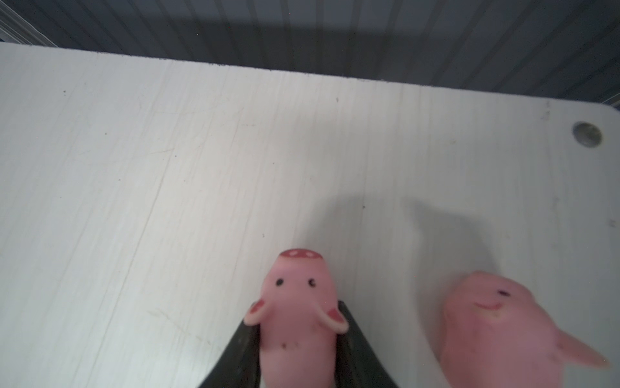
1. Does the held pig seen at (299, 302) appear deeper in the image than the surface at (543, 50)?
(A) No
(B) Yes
A
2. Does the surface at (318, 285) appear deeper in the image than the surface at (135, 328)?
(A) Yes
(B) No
B
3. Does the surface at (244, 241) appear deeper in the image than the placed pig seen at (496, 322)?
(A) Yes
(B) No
A
